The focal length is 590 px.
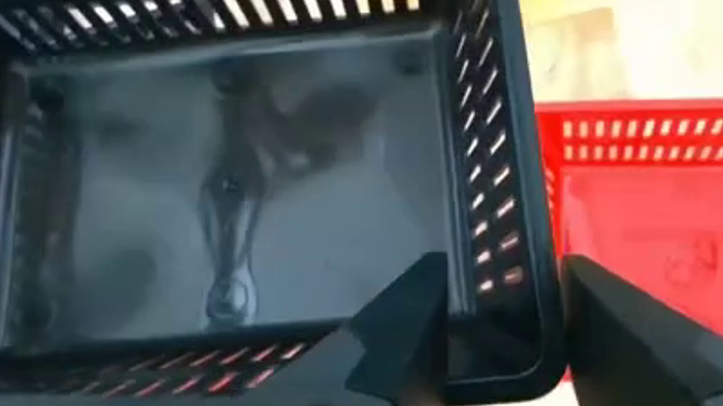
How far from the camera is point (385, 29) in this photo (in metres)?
0.165

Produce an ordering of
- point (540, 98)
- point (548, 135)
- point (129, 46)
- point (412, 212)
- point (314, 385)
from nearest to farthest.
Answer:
point (314, 385)
point (412, 212)
point (129, 46)
point (548, 135)
point (540, 98)

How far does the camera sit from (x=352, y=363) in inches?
2.67

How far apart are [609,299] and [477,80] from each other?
0.063 m

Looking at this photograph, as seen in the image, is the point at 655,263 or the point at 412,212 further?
the point at 655,263

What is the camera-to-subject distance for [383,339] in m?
0.073

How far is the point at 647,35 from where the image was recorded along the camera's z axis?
28.4 centimetres

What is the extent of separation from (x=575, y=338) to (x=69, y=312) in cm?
13.0

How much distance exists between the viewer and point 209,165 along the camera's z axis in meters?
0.168

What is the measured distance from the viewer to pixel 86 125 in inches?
6.95

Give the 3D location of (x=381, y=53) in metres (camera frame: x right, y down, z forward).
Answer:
(0.006, -0.042, 0.165)

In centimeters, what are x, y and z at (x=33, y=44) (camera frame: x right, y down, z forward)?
(-9.0, -4.4, 17.6)

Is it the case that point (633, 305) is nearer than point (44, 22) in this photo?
Yes

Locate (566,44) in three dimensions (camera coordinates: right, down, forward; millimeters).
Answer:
(109, -85, 298)

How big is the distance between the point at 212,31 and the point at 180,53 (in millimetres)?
13

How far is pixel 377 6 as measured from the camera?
159 millimetres

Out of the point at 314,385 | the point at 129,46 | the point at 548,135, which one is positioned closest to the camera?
the point at 314,385

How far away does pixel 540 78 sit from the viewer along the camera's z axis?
299mm

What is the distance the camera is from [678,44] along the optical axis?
277mm

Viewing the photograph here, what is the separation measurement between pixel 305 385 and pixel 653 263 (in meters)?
0.242

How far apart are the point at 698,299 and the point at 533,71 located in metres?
0.141

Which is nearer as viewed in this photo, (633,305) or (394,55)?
(633,305)

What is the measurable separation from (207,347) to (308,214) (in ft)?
0.132
